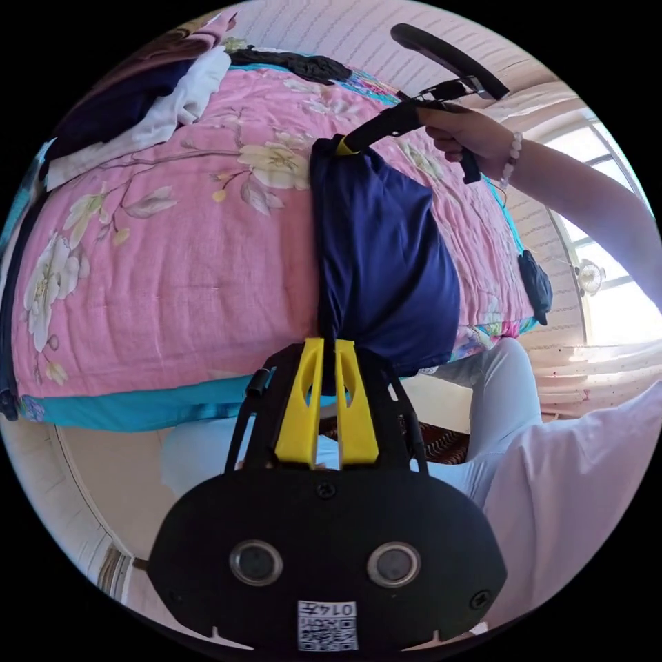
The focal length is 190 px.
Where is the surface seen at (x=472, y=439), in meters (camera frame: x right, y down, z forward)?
(0.315, 0.228, 0.336)

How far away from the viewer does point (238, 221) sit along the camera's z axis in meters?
0.140

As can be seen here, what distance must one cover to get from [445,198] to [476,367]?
0.432 m

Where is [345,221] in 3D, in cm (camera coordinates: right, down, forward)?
(1.4, -11.8, 17.6)

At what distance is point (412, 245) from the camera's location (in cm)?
22.2

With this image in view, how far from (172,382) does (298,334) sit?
11.4 cm

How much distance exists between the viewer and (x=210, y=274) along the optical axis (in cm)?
12.9

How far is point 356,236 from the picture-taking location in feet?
0.591

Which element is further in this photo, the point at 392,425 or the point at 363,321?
the point at 363,321

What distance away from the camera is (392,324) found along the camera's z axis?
0.663 feet

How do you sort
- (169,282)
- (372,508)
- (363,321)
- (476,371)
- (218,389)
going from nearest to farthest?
(372,508)
(169,282)
(218,389)
(363,321)
(476,371)

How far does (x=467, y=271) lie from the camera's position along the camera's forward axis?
29.5cm

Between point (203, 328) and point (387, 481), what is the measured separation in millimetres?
149

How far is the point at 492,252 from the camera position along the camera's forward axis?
372mm

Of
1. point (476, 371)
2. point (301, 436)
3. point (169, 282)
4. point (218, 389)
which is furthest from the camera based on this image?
point (476, 371)

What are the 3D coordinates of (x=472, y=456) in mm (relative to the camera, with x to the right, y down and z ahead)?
(293, 247, 297)

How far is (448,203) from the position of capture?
1.011 ft

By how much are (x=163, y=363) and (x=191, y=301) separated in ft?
0.177

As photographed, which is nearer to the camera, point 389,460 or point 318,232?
point 389,460

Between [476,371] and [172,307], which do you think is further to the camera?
[476,371]

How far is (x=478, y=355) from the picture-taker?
46.1cm

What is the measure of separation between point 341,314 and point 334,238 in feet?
0.240

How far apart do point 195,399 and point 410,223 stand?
1.065 ft
